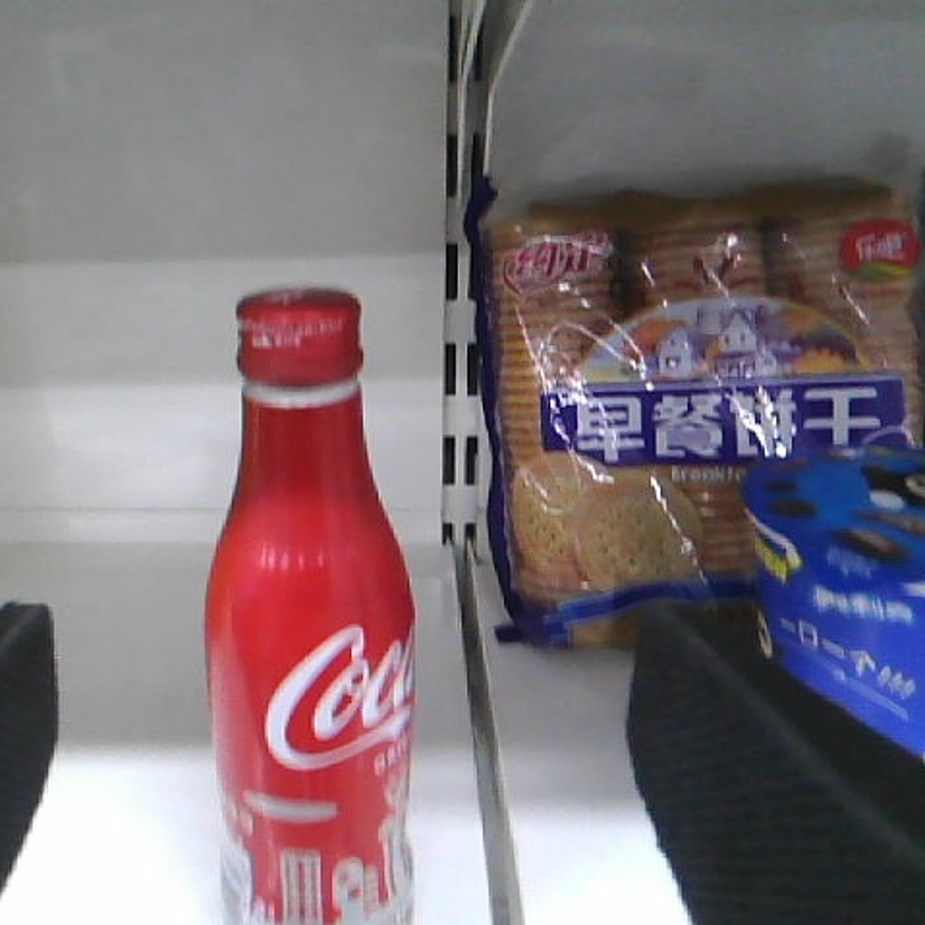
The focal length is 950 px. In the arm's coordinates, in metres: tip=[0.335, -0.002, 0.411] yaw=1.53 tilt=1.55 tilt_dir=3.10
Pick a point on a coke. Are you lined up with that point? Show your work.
Coke: at (306, 589)
Going straight down, the gripper lands: below the picture
Gap right in the picture ≈ -0.009 m
Gap up in the picture ≈ 0.081 m
Picture right, in the arm's axes = (cos(yaw), sin(yaw)) = (cos(1.53), sin(1.53)) = (0.041, 0.999)
Picture up, in the arm's axes = (-sin(yaw), cos(yaw)) = (-0.999, 0.041)
Move = gap right × picture right + gap up × picture up = -0.009 × (0.041, 0.999) + 0.081 × (-0.999, 0.041) = (-0.081, -0.006) m
New position = tip + move = (0.335, -0.002) + (-0.081, -0.006) = (0.254, -0.008) m
Distance to move = √((-0.081)² + (-0.006)²) = 0.081 m
Lined up (within 0.02 m)? 0.081 ≥ 0.02, so no
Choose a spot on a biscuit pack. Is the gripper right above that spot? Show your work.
Biscuit pack: at (676, 342)
Going straight down, the gripper lands: below the picture
Gap right in the picture ≈ 0.131 m
Gap up in the picture ≈ 0.260 m
Picture right, in the arm's axes = (cos(yaw), sin(yaw)) = (cos(1.53), sin(1.53)) = (0.041, 0.999)
Picture up, in the arm's axes = (-sin(yaw), cos(yaw)) = (-0.999, 0.041)
Move = gap right × picture right + gap up × picture up = 0.131 × (0.041, 0.999) + 0.260 × (-0.999, 0.041) = (-0.254, 0.142) m
New position = tip + move = (0.335, -0.002) + (-0.254, 0.142) = (0.081, 0.140) m
Distance to move = √((-0.254)² + 0.142²) = 0.291 m
Lined up (within 0.02 m)? 0.291 ≥ 0.02, so no
